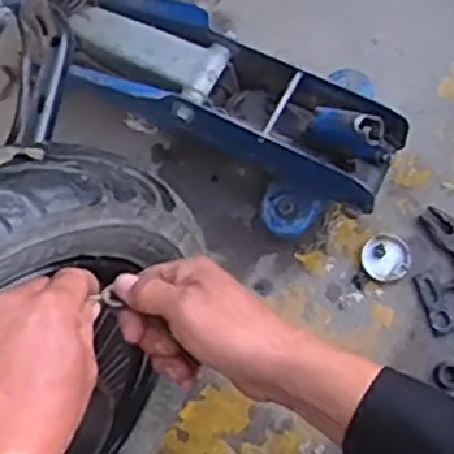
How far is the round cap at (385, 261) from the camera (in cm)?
79.8
